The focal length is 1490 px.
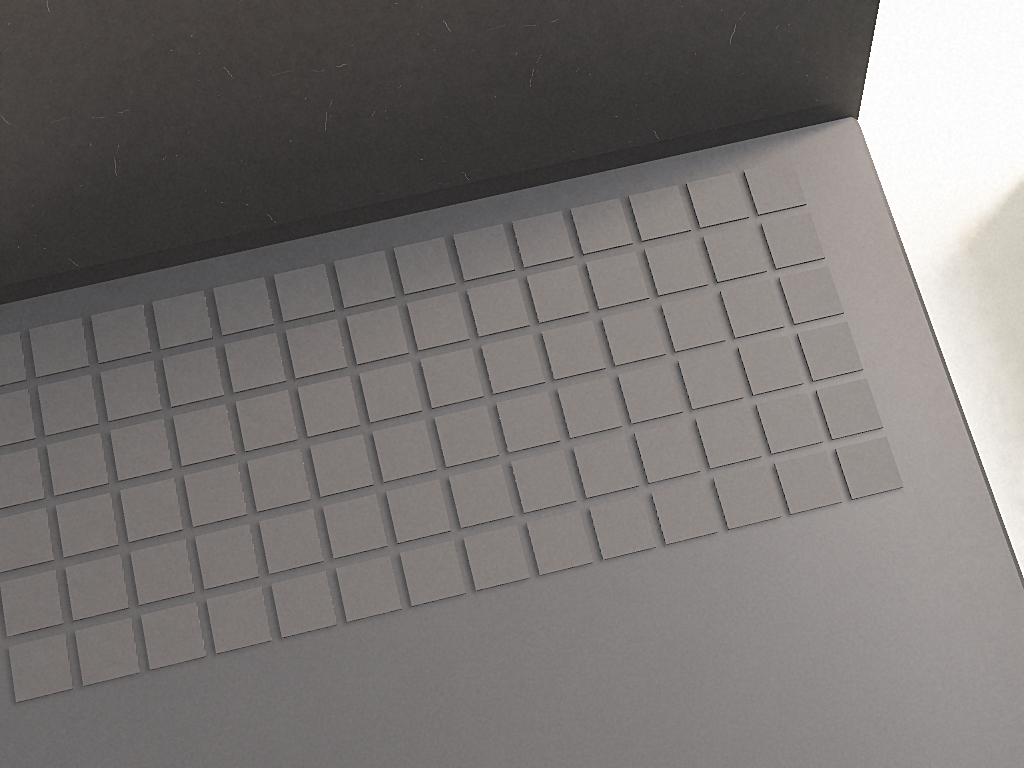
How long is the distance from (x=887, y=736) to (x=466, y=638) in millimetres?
122

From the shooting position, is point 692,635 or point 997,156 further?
point 997,156

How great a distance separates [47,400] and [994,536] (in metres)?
0.284

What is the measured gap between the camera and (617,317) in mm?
459

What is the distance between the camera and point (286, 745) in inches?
16.44

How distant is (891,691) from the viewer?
42.3cm

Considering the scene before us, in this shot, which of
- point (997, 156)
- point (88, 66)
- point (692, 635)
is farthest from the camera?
point (997, 156)

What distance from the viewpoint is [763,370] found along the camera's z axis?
1.487 feet

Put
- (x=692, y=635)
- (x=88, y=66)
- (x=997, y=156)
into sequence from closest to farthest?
(x=88, y=66) → (x=692, y=635) → (x=997, y=156)

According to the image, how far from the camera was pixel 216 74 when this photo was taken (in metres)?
0.406

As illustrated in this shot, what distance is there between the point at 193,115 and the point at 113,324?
0.077 m

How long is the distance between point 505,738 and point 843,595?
0.347ft

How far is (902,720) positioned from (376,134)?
0.741ft

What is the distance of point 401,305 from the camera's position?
1.511ft

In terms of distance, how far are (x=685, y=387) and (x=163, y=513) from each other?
0.160 meters

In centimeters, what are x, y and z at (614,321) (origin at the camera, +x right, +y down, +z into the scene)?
(3.1, -1.9, 45.8)

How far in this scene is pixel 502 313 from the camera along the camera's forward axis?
0.459 m

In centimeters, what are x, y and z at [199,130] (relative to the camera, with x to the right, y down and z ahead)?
(-8.8, -7.1, 42.1)

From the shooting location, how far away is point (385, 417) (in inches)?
17.63

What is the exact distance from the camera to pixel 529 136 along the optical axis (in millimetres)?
454

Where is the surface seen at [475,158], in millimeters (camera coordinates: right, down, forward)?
(-11, -69, 456)
